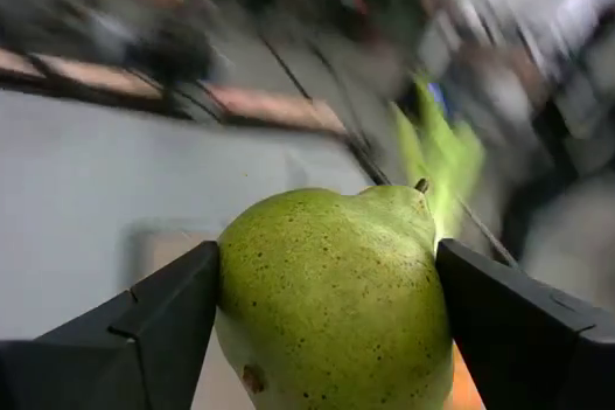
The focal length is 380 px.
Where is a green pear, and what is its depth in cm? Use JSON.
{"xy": [333, 298], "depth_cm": 8.5}
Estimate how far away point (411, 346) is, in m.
0.084
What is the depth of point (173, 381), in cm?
7.3
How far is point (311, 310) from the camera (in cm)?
8.5
